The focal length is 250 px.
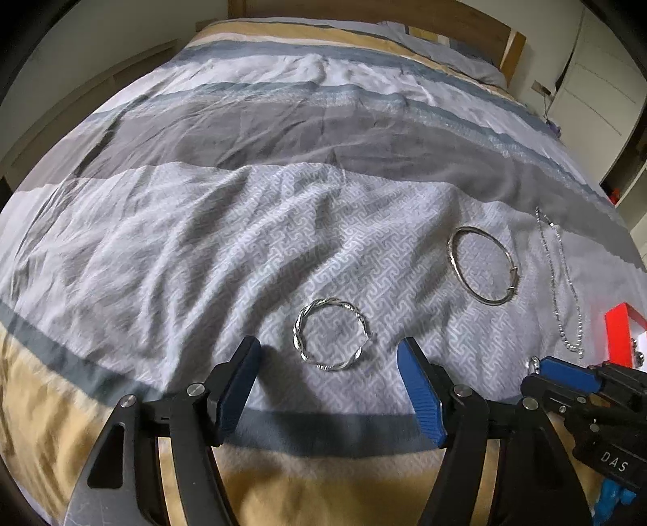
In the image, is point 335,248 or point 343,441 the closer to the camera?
point 343,441

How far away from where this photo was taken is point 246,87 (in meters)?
0.300

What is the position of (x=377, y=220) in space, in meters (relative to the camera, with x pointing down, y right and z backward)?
(-0.039, 0.034, -0.170)

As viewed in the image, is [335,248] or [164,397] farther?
[335,248]

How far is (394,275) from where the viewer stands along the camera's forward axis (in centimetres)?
14.7

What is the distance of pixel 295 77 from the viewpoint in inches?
13.36

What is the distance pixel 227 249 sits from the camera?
0.473 ft

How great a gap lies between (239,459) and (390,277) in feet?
0.427

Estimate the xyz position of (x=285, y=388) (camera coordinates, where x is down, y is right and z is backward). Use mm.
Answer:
(55, -21, -111)

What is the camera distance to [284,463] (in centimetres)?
9.2

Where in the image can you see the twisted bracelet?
(329, 340)

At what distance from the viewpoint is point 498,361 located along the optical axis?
0.126 meters

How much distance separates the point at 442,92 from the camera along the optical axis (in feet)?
1.426

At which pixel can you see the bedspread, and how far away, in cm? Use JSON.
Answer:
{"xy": [202, 243], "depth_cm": 14.4}

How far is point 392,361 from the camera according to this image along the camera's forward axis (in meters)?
0.125

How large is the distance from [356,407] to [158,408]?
3.55 inches

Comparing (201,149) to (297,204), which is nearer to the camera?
(297,204)

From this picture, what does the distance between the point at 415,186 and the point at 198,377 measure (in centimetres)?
20.8

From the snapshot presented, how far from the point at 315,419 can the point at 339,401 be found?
0.049 ft
